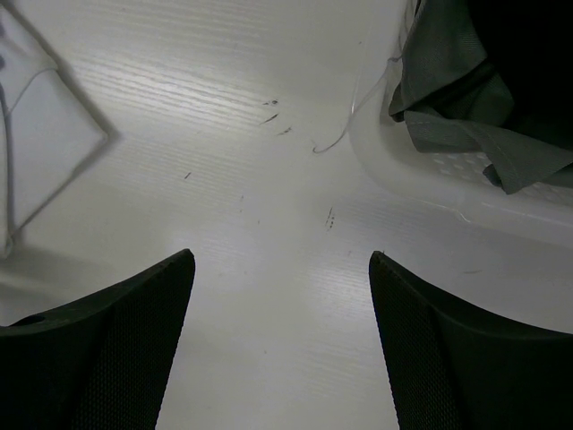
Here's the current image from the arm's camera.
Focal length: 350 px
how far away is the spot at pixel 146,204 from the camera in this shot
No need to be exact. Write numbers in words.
two hundred eighty-nine millimetres
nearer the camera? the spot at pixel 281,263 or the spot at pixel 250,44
the spot at pixel 250,44
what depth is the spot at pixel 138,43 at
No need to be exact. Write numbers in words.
two hundred fifty-five millimetres
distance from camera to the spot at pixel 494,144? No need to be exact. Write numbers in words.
one hundred sixty-three millimetres
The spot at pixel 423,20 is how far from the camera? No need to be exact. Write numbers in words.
one hundred sixty-nine millimetres
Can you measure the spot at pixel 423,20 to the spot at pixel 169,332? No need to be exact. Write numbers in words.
one hundred seventy-eight millimetres
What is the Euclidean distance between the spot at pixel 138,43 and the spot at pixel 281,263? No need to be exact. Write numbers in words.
two hundred millimetres
